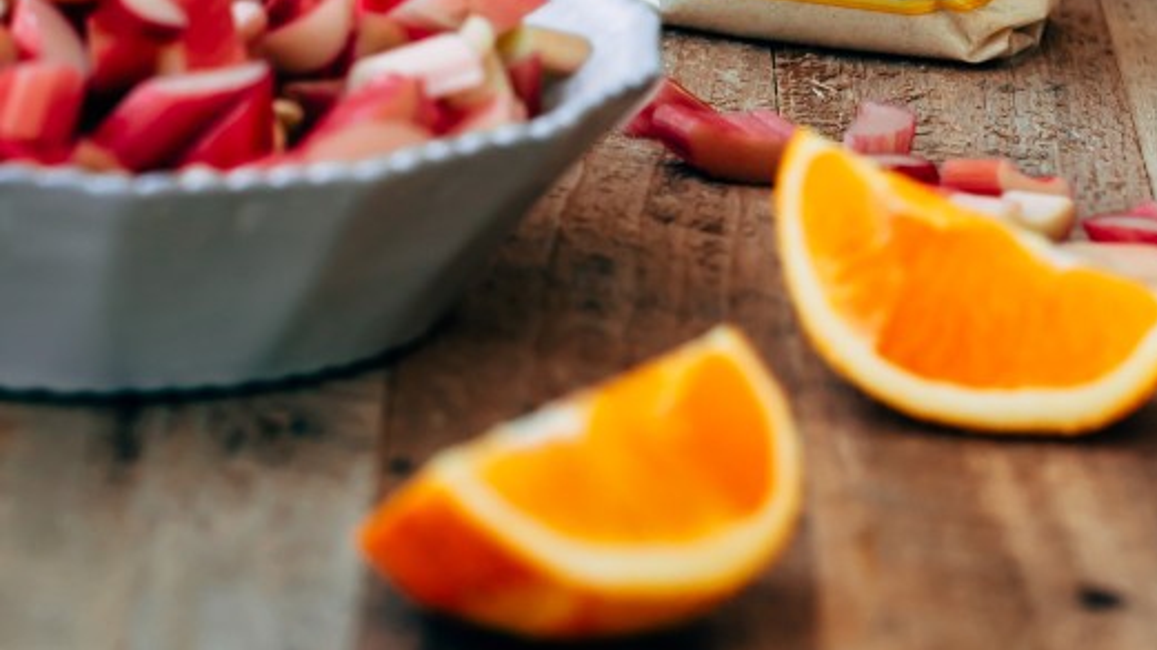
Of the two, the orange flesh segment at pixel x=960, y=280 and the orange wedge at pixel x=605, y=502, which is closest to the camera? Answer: the orange wedge
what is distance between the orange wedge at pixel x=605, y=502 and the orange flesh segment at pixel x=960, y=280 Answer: 11.4 centimeters
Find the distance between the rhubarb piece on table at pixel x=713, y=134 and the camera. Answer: 74.2 centimeters
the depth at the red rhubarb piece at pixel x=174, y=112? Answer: 61.8 centimeters
